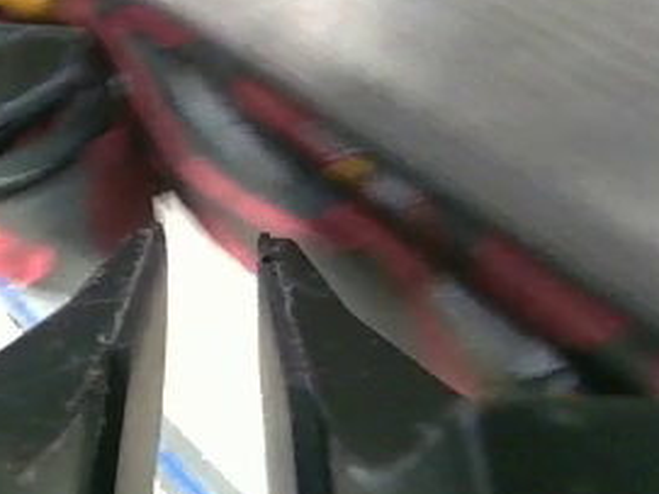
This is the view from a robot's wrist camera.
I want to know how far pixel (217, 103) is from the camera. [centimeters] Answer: 16.0cm
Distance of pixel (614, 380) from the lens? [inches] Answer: 5.0in
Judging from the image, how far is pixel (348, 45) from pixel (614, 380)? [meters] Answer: 0.056m
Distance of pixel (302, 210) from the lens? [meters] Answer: 0.154m
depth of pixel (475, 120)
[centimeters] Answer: 12.6cm
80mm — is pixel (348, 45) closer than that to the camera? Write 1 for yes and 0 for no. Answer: 0
